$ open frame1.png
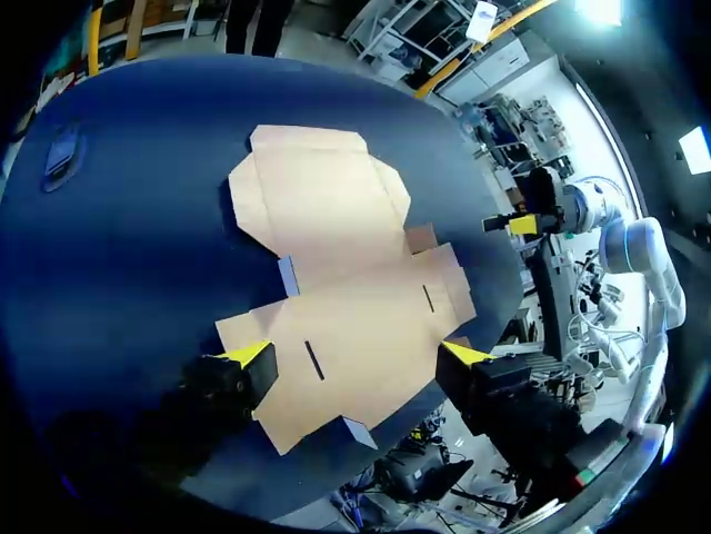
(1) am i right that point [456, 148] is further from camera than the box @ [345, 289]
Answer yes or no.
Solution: Yes.
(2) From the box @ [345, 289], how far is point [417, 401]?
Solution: My estimate is 18.5 cm.
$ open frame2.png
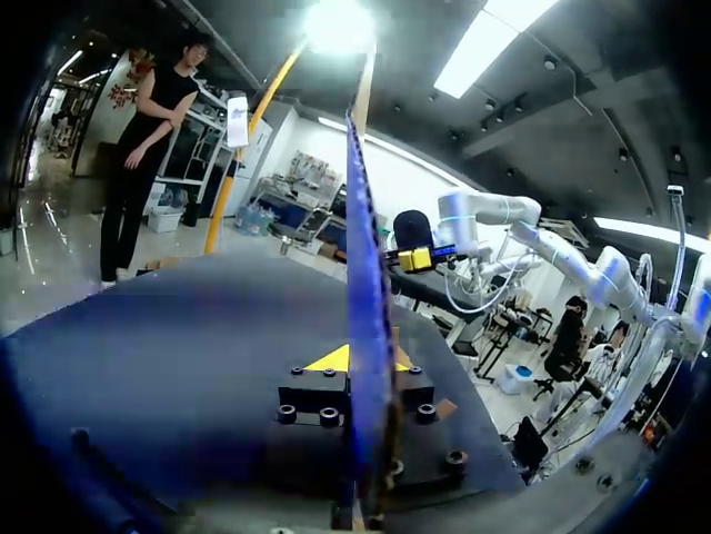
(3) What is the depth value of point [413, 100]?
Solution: Roughly 337.9 cm.
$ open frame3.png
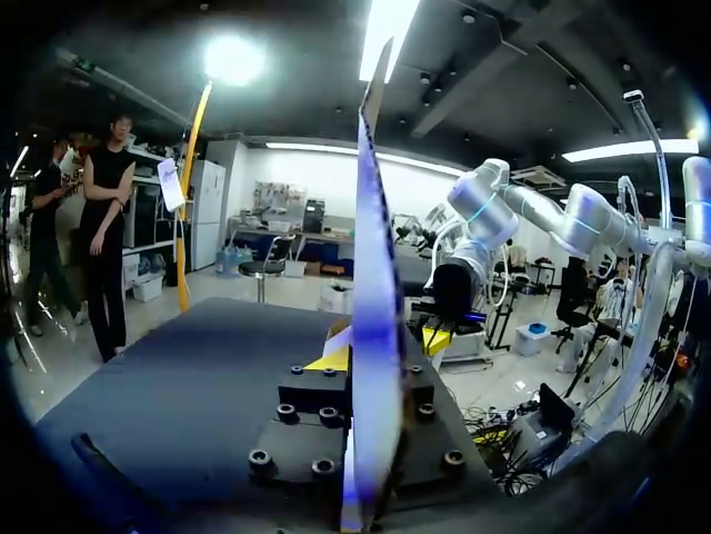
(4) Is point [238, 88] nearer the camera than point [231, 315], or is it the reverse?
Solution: Point [231, 315] sits closer.
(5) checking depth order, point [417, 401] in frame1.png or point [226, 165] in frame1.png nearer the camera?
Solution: Point [226, 165] in frame1.png is nearer the lens.
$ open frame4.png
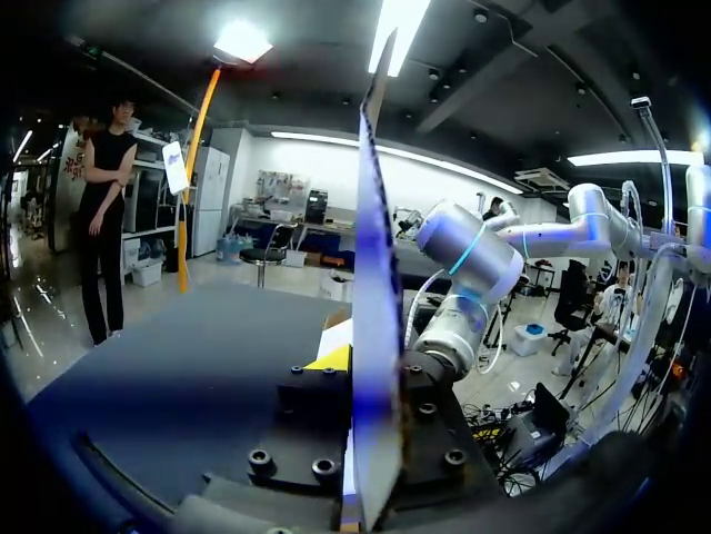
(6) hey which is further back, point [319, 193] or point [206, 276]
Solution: My answer is point [319, 193].
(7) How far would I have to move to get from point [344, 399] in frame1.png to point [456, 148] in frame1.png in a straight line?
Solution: It's about 67.2 cm.
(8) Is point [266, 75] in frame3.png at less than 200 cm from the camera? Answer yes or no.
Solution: No.
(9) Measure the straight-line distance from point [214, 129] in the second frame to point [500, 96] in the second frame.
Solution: approx 415.2 cm
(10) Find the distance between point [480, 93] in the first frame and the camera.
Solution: Looks like 304.6 cm.
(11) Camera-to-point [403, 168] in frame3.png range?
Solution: About 487.2 cm from the camera.
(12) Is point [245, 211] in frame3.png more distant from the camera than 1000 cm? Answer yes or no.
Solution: No.
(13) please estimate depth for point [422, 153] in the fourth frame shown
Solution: Looks like 442.9 cm.
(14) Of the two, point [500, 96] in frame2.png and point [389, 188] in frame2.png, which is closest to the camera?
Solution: Point [500, 96] in frame2.png, I think.
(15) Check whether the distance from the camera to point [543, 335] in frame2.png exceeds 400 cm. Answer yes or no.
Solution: Yes.
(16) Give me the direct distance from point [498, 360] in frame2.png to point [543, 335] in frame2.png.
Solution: Approximately 408.2 cm.
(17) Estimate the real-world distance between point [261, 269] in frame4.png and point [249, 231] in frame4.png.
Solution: About 303.0 cm, straight-line.
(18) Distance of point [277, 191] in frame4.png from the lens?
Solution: 466.2 cm from the camera.
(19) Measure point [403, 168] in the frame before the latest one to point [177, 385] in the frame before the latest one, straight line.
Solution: I'd say 530.5 cm.
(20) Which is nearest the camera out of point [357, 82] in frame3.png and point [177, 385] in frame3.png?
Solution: Point [177, 385] in frame3.png is closest.
